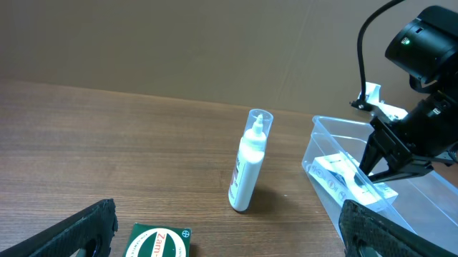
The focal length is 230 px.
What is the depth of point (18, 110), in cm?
41.4
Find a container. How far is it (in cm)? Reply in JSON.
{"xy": [422, 210], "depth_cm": 30.1}
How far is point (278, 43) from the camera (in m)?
0.557
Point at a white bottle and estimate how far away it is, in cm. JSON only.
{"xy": [253, 141], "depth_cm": 27.5}
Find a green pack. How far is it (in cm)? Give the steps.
Position in the image: (156, 241)
Edge pixels: (129, 240), (189, 240)
Apparent size = 189 - 129 = 60 px
Physical size ≈ 5.9 cm
Distance = focal length · physical size / apparent size = 230 · 5.9 / 60 = 22.6 cm
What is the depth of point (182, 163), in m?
0.377
